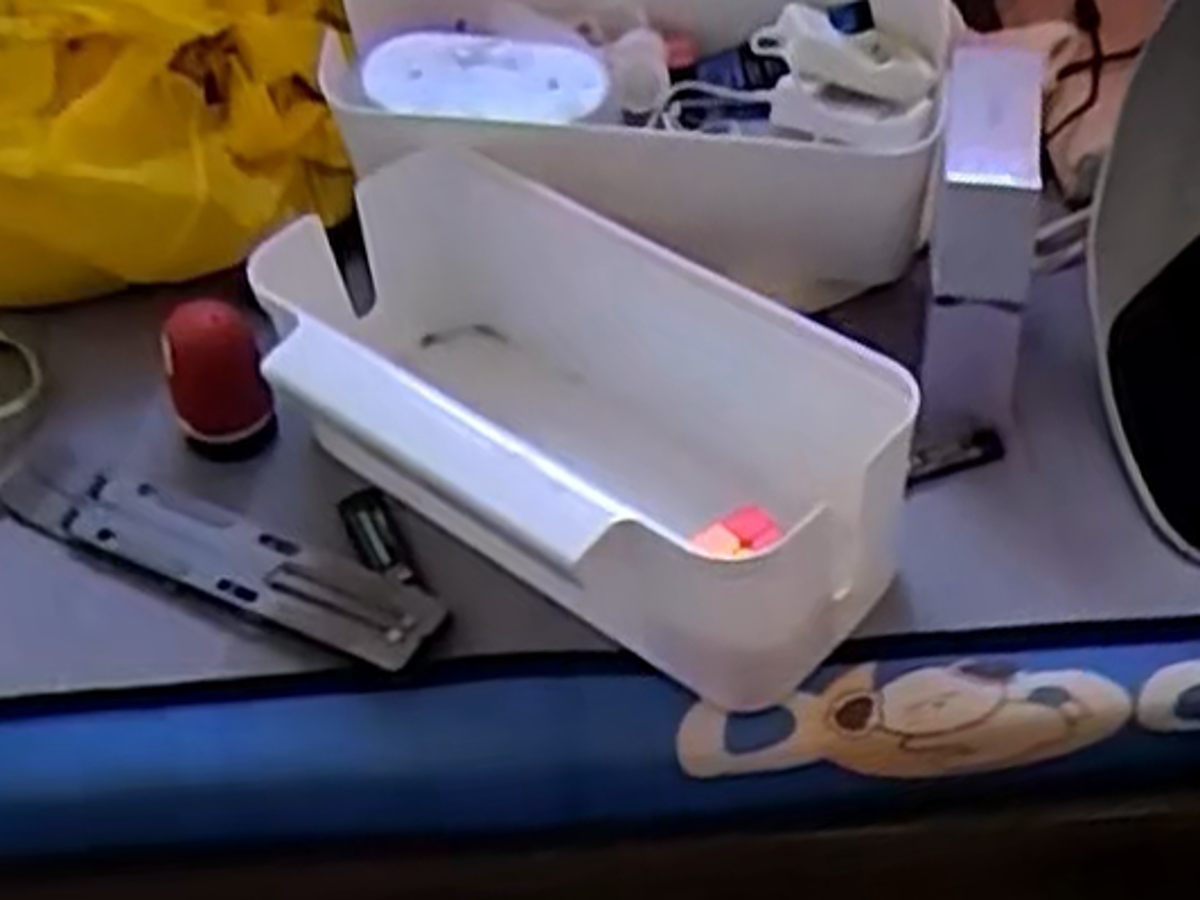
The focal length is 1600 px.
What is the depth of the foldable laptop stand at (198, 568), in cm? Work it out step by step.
Opposite edges: (7, 474), (434, 639)
Actual size ~ 22.8 cm
Apparent size = sqrt((434 - 7)**2 + (639 - 474)**2) = 458 px
Distance from the camera = focal length * actual size / apparent size = 1600 * 22.8 / 458 = 79.7 cm
